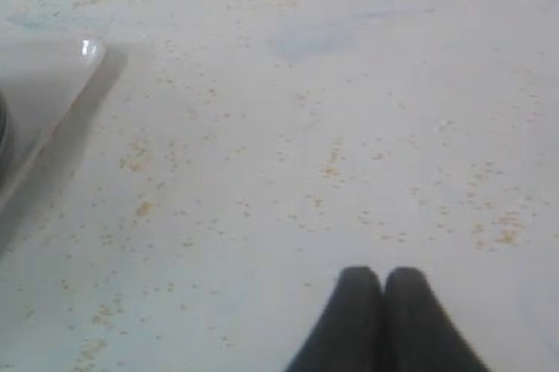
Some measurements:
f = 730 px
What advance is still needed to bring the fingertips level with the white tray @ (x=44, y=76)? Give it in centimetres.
35.3 centimetres
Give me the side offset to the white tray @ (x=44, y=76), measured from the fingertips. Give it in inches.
Left: 8.0 inches
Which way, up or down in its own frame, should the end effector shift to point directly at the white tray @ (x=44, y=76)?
Down
